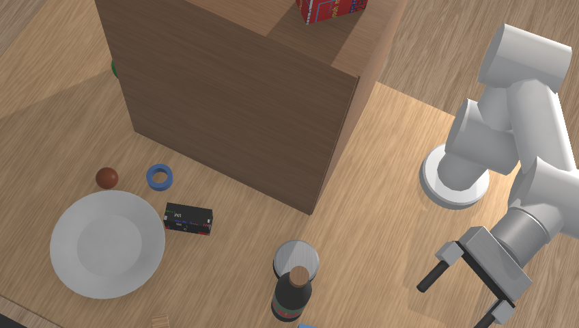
<question>Any idea how far the plate @ 107,244 is from the ball @ 106,178?</question>
<answer>12 cm</answer>
<question>Depth reading at the ball @ 106,178?</question>
<answer>121 cm</answer>
<question>Depth to the can @ 295,257, please.</question>
<answer>118 cm</answer>
